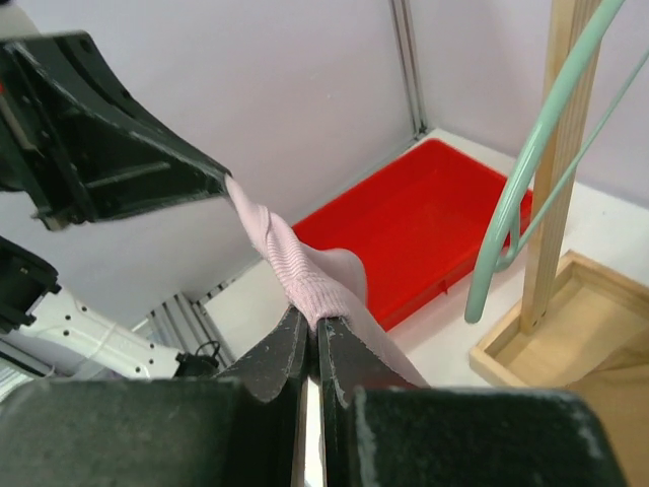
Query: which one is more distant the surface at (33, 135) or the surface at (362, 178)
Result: The surface at (362, 178)
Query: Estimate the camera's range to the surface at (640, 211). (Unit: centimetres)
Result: Approximately 67.5 cm
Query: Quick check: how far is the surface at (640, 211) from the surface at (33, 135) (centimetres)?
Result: Approximately 83.9 cm
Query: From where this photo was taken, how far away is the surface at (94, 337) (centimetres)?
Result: Approximately 51.6 cm
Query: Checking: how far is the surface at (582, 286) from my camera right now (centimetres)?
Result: Approximately 61.4 cm
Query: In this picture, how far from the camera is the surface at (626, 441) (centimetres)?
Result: Approximately 40.5 cm
